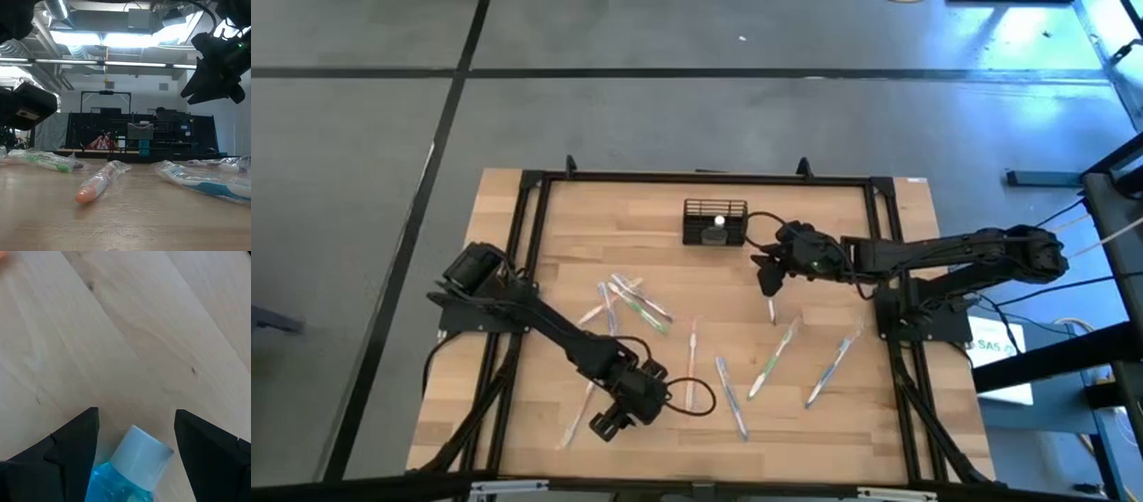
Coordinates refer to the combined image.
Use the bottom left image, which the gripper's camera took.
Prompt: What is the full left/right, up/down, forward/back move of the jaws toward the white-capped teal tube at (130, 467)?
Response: 0.1 inches left; 0.6 inches down; 0.6 inches back

